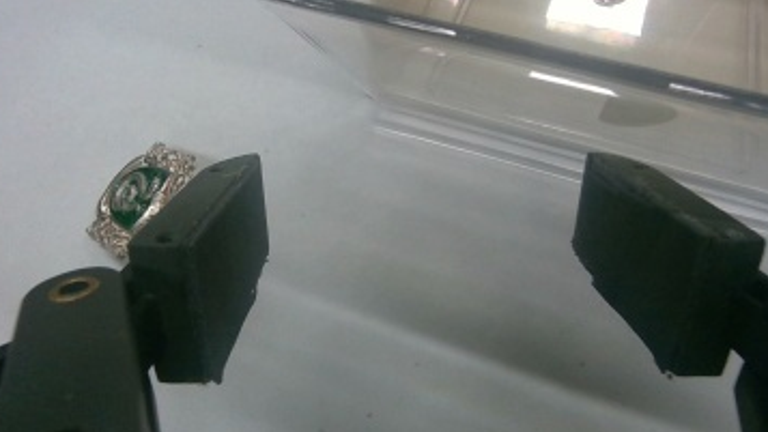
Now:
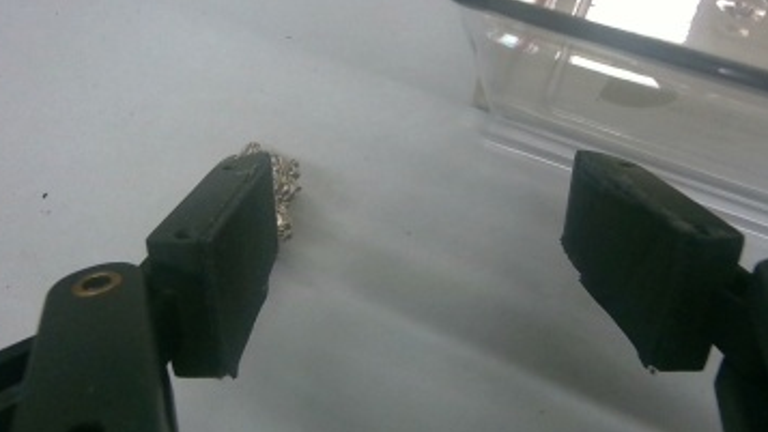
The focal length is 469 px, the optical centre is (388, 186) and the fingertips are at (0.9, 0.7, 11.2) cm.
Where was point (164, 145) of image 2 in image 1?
[79, 152]
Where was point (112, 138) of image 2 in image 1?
[30, 149]
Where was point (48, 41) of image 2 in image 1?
out of view
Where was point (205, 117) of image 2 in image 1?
[118, 124]
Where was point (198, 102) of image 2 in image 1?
[112, 110]
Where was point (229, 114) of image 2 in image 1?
[140, 120]
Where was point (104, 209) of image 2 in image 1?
[20, 215]
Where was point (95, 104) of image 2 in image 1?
[14, 118]
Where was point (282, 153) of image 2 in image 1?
[189, 151]
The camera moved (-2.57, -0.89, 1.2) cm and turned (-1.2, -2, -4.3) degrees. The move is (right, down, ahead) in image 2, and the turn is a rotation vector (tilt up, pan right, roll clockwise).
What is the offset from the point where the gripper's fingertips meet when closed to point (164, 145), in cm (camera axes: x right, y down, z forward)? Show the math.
In image 1: (79, 152)
Lens distortion: small
With the camera's turn undone = (79, 152) rotated by (1.2, 2, 4.3) degrees = (105, 121)
Parallax in x = 105 - 164 = -59 px
Pixels from centre = 105 - 388 = -283 px
Depth = (focal length · move right - pixels from centre · move ahead) / parallax = (469 · (-2.57) - (-283) · 1.2) / (-59) = (-1205.33 - (-339.6)) / (-59) = -865.73 / (-59) = 14.7 cm
Right of the camera = (x - centre x) · depth / focal length = (164 - 388) · 14.7 / 469 = -7.0 cm
Down from the camera = (y - centre y) · depth / focal length = (145 - 186) · 14.7 / 469 = -1.3 cm
From the fingertips = (right, down, depth) - fingertips = (-7.0, -1.3, 14.7) - (0.9, 0.7, 11.2) = (-7.9, -2.0, 3.5) cm
Between the fingers? no
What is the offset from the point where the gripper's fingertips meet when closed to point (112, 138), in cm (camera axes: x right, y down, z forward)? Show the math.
In image 1: (30, 149)
Lens distortion: small
With the camera's turn undone = (30, 149) rotated by (1.2, 2, 4.3) degrees = (58, 115)
Parallax in x = 58 - 112 = -54 px
Pixels from centre = 58 - 388 = -330 px
Depth = (focal length · move right - pixels from centre · move ahead) / parallax = (469 · (-2.57) - (-330) · 1.2) / (-54) = (-1205.33 - (-396)) / (-54) = -809.33 / (-54) = 15.0 cm
Right of the camera = (x - centre x) · depth / focal length = (112 - 388) · 15.0 / 469 = -8.8 cm
Down from the camera = (y - centre y) · depth / focal length = (138 - 186) · 15.0 / 469 = -1.5 cm
From the fingertips = (right, down, depth) - fingertips = (-8.8, -1.5, 15.0) - (0.9, 0.7, 11.2) = (-9.7, -2.2, 3.8) cm
Between the fingers? no
